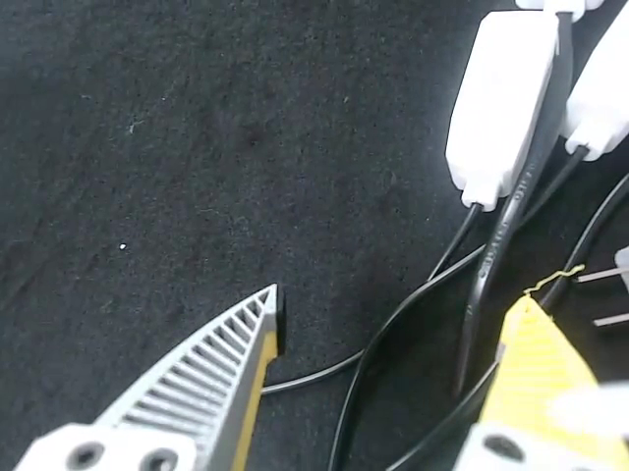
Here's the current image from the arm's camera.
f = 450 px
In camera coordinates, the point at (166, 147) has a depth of 18 centimetres.
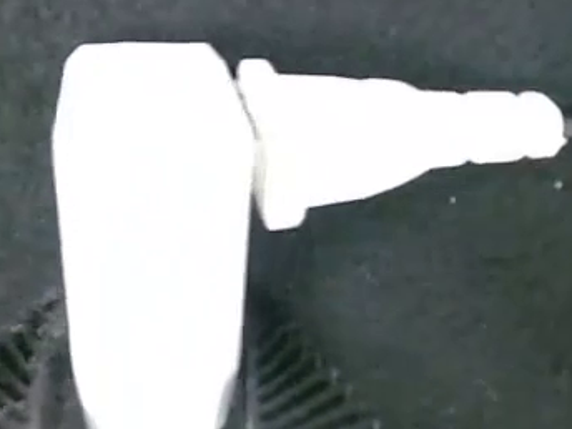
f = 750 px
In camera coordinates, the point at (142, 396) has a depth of 11 centimetres.
